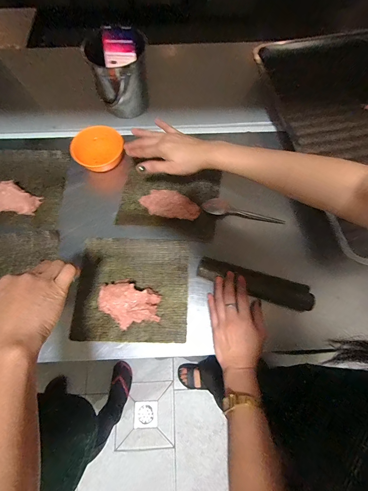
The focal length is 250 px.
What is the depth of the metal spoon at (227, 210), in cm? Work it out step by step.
Opposite edges: (208, 200), (281, 224)
True size parallel to the image plane ≈ 15.9 cm
Apparent size = √((281 − 208)² + (224 − 200)²) = 77 px
Depth = focal length × true size / apparent size = 250 × 15.9 / 77 = 51.6 cm
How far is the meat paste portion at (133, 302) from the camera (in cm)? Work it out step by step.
Opposite edges: (97, 300), (161, 300)
True size parallel to the image plane ≈ 11.1 cm
Apparent size = 161 − 97 = 64 px
Depth = focal length × true size / apparent size = 250 × 11.1 / 64 = 43.4 cm
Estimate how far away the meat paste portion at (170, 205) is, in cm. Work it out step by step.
Opposite edges: (138, 201), (200, 208)
True size parallel to the image plane ≈ 12.6 cm
Apparent size = √((200 − 138)² + (208 − 201)²) = 62 px
Depth = focal length × true size / apparent size = 250 × 12.6 / 62 = 50.8 cm
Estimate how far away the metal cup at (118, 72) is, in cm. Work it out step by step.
Opposite edges: (119, 26), (119, 118)
True size parallel to the image plane ≈ 21.3 cm
Apparent size = 118 − 26 = 92 px
Depth = focal length × true size / apparent size = 250 × 21.3 / 92 = 57.9 cm
